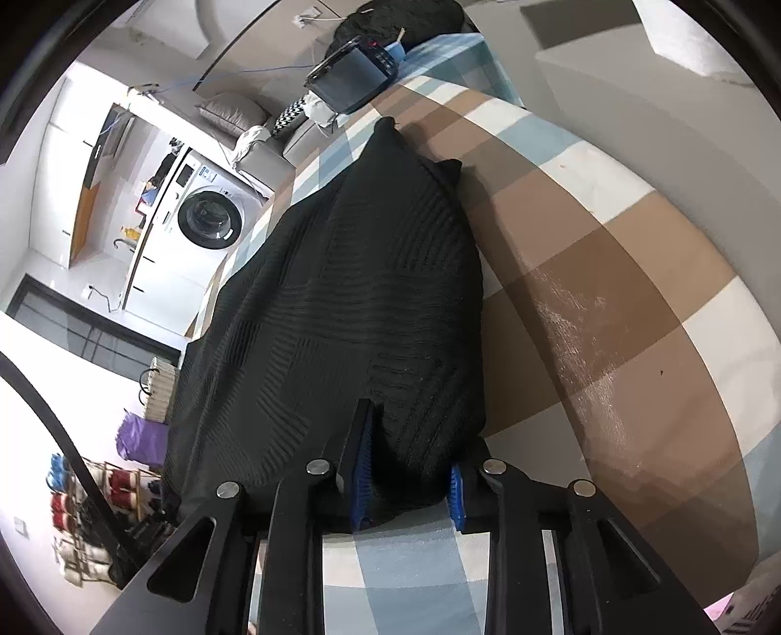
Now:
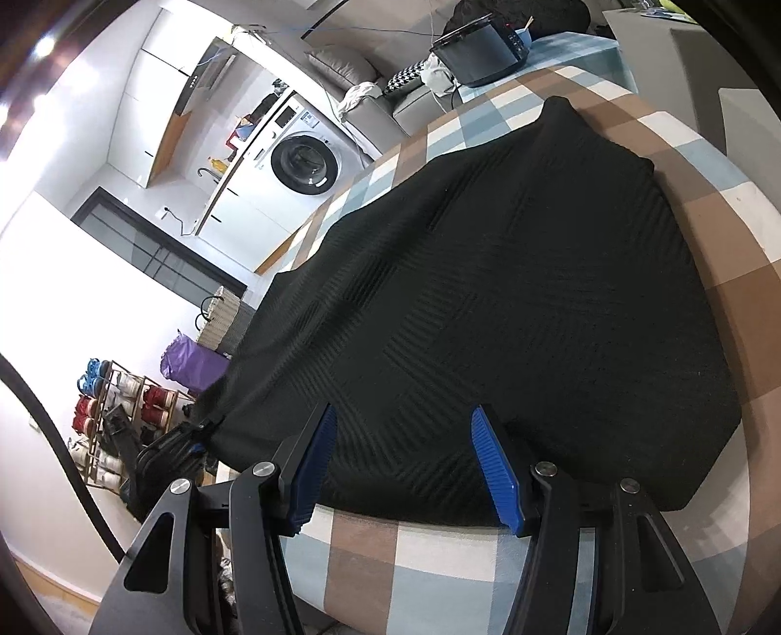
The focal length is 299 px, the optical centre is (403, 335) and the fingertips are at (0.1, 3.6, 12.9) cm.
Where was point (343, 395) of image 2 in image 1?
[239, 444]
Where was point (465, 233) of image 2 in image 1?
[300, 284]
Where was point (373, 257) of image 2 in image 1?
[241, 319]
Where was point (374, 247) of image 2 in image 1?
[241, 310]
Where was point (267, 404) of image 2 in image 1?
[199, 466]
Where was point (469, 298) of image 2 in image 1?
[300, 343]
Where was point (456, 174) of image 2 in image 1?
[295, 227]
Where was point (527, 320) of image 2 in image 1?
[335, 356]
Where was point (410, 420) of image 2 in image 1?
[275, 457]
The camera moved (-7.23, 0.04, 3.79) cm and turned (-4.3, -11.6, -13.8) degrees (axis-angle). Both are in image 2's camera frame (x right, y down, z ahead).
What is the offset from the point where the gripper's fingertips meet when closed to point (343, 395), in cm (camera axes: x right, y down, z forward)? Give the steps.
Match in image 1: (239, 444)
Lens distortion: too large to triangulate
Depth ≈ 22.9 cm
Right of the camera = (x - centre x) · depth / focal length = (343 - 403) · 22.9 / 299 = -4.6 cm
Down from the camera = (y - centre y) · depth / focal length = (395 - 335) · 22.9 / 299 = 4.6 cm
Offset = (right, down, depth) - fingertips = (-4.6, 4.6, 22.9) - (0.1, 3.6, 12.9) = (-4.7, 1.0, 10.0) cm
Between the fingers? no
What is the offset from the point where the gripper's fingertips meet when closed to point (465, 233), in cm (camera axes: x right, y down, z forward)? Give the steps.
Match in image 1: (300, 284)
Lens distortion: too large to triangulate
Depth ≈ 22.2 cm
Right of the camera ≈ 4.9 cm
Down from the camera ≈ -8.1 cm
Offset = (right, down, depth) - fingertips = (4.9, -8.1, 22.2) - (0.1, 3.6, 12.9) = (4.8, -11.7, 9.3) cm
Between the fingers? no
